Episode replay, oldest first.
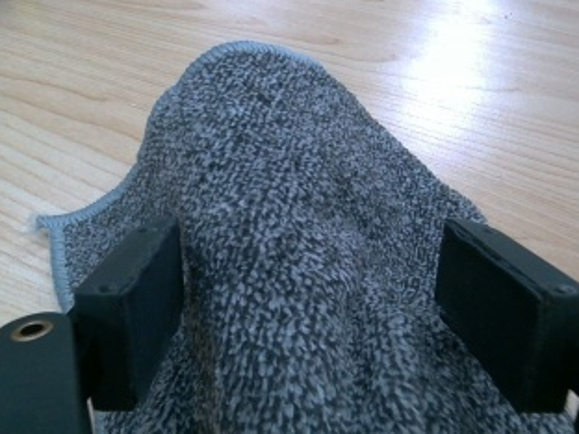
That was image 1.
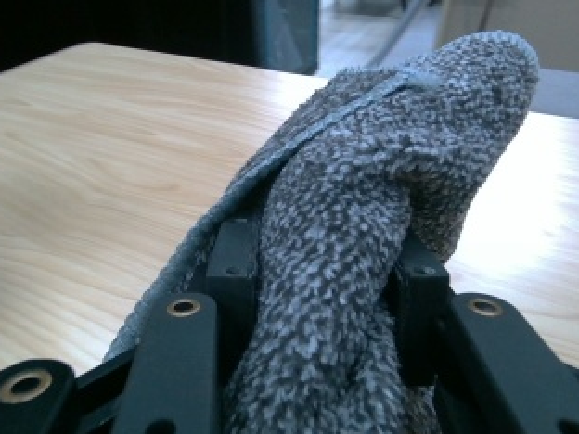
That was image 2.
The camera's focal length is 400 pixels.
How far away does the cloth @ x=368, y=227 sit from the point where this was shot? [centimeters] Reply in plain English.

The depth of the cloth @ x=368, y=227 is 7.5 centimetres.

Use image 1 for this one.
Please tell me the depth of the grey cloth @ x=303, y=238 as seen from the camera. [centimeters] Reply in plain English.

The grey cloth @ x=303, y=238 appears at a camera distance of 9.5 centimetres.

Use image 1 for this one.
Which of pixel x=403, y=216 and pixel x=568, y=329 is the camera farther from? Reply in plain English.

Measured from the camera, the farther of pixel x=403, y=216 and pixel x=568, y=329 is pixel x=403, y=216.

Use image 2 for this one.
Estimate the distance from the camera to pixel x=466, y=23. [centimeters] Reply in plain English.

The picture puts pixel x=466, y=23 at a depth of 133.2 centimetres.

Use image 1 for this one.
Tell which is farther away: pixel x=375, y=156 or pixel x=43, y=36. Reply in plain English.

Of the pair pixel x=375, y=156 and pixel x=43, y=36, the one farther out is pixel x=43, y=36.

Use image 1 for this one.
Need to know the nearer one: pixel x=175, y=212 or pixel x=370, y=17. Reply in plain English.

Comparing pixel x=175, y=212 and pixel x=370, y=17, the smaller distance from the camera belongs to pixel x=175, y=212.

